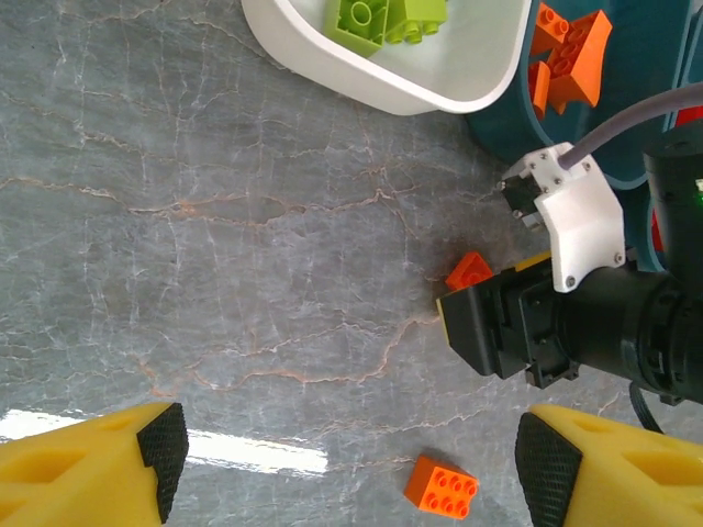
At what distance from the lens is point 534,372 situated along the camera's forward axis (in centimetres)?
23.9

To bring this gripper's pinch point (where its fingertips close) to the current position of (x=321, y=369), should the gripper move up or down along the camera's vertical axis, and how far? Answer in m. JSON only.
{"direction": "down", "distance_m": 0.033}

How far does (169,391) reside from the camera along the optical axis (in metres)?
0.24

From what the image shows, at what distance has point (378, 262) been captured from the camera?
0.29 meters

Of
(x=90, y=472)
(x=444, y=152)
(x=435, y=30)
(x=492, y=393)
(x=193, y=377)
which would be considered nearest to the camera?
(x=90, y=472)

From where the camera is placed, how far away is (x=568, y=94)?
1.105 ft

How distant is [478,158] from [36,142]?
27.9cm

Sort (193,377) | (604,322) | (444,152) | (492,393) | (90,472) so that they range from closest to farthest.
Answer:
(90,472) → (604,322) → (193,377) → (444,152) → (492,393)

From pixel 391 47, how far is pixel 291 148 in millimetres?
99

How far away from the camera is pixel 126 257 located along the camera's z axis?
0.22 m

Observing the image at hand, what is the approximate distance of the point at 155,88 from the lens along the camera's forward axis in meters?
0.22

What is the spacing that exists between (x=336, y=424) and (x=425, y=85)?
9.31 inches

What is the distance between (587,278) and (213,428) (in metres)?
0.22

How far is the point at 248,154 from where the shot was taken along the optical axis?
0.813ft

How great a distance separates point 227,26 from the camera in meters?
0.24

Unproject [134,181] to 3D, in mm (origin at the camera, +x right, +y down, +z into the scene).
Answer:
(-109, -43, 221)

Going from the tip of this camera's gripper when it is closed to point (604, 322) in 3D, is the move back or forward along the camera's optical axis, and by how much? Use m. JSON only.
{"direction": "forward", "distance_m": 0.115}

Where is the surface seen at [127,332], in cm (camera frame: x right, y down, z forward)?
(-11.4, 3.5, 22.5)

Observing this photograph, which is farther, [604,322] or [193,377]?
[193,377]

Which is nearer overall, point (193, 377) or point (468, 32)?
point (193, 377)

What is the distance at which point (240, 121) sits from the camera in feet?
0.80

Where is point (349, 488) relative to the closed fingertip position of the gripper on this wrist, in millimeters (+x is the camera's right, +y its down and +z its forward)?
(1, 120, 204)

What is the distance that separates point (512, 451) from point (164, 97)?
37.8 cm

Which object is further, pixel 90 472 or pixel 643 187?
pixel 643 187

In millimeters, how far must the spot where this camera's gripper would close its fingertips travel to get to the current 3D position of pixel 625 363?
170

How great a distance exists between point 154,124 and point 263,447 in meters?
0.20

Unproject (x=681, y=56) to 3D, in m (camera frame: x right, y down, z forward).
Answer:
(0.258, -0.160, 0.330)
